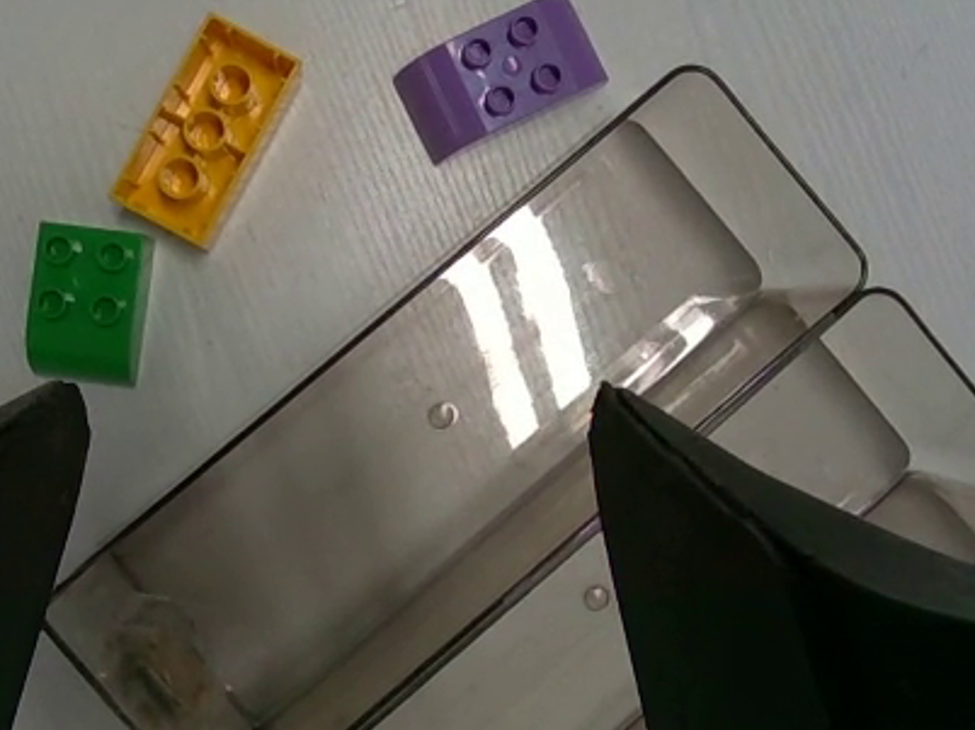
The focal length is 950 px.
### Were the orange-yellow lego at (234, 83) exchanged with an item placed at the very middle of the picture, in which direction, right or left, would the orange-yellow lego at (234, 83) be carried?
Right.

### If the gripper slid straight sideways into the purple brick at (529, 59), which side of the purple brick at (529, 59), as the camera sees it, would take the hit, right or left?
Left.

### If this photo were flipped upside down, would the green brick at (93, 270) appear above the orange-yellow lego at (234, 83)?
Yes.

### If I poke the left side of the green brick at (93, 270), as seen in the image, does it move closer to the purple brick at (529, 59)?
Yes.

